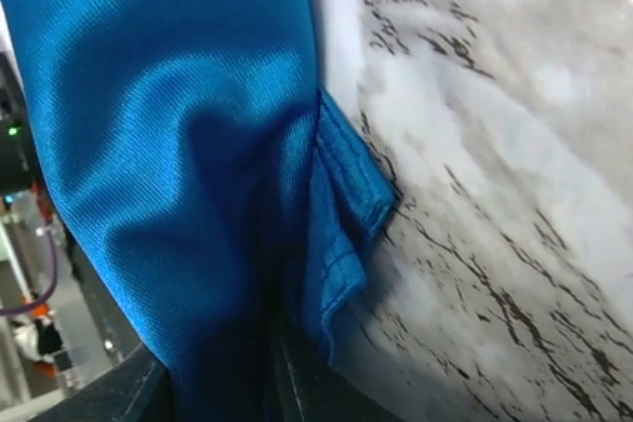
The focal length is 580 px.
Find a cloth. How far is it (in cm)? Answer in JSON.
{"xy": [221, 196], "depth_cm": 11.0}
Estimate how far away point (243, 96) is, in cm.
10.4
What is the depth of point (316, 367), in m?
0.103
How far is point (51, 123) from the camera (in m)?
0.104
